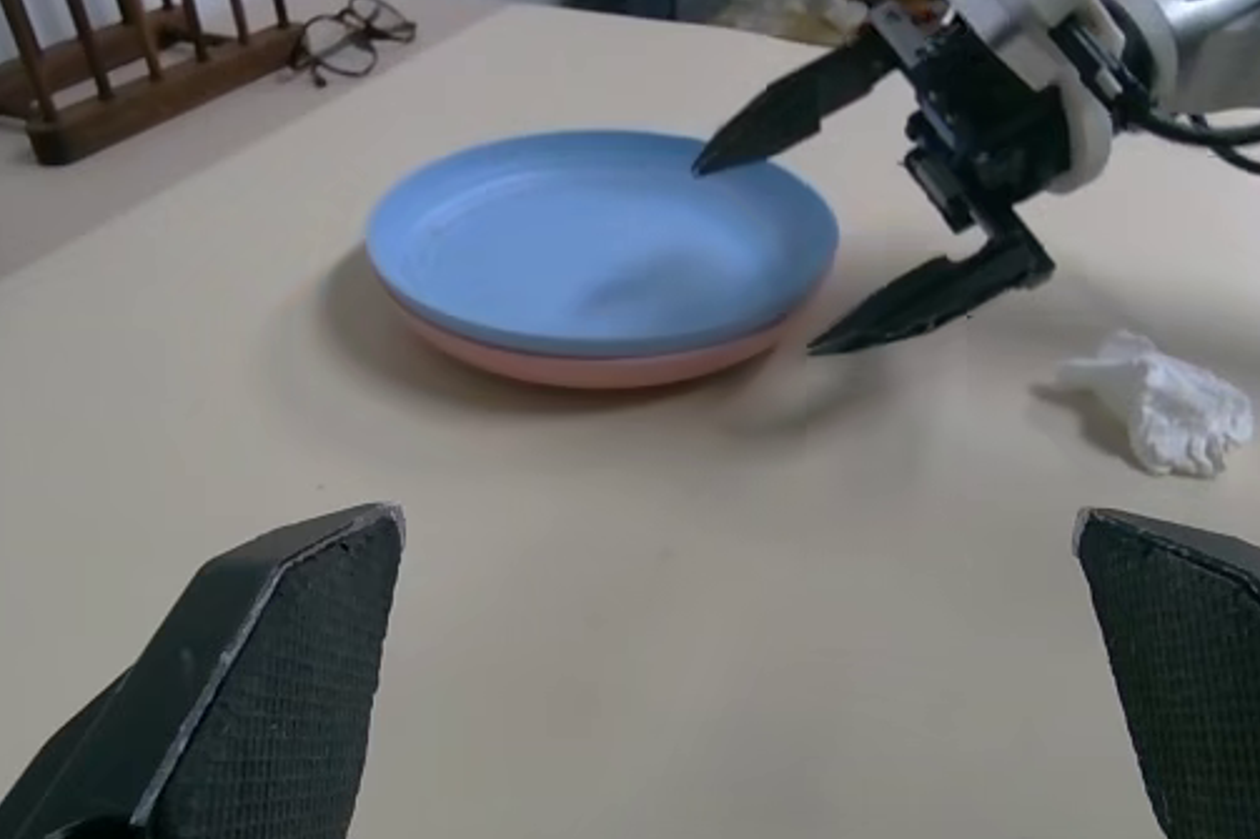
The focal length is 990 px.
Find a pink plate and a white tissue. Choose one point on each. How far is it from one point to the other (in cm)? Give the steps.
Pink plate: pixel (682, 366), depth ≈ 35.0 cm
White tissue: pixel (1183, 416), depth ≈ 33.8 cm
Gap in the image plane ≈ 17.3 cm
Depth gap = 35.0 − 33.8 = 1.2 cm
Distance = √(gap in the image plane² + depth gap²) = √(17.3² + 1.2²) = 17.3 cm
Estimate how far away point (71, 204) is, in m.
0.478
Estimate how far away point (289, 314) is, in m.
0.395
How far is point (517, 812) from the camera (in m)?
0.225
